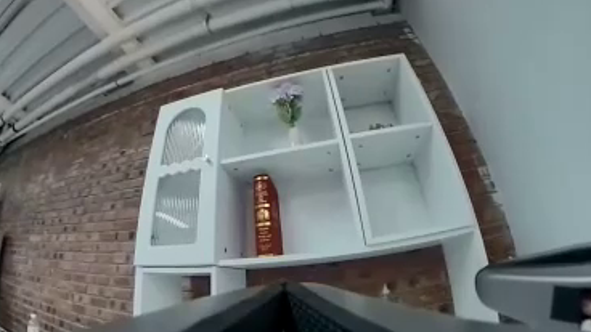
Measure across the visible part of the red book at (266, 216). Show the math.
Actual size: about 25.5 cm
Edges: (265, 175), (268, 255)
Size in pixels = sqrt((268 - 265)^2 + (255 - 175)^2) = 80 px
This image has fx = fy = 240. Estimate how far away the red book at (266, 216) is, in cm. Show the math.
Depth = focal length * actual size / size in pixels = 240 * 25.5 / 80 = 76.5 cm
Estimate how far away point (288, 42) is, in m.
1.417
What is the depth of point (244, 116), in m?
1.003
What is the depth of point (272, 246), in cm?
69.2
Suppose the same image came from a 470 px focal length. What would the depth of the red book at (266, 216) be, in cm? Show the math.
Depth = focal length * actual size / size in pixels = 470 * 25.5 / 80 = 149.8 cm
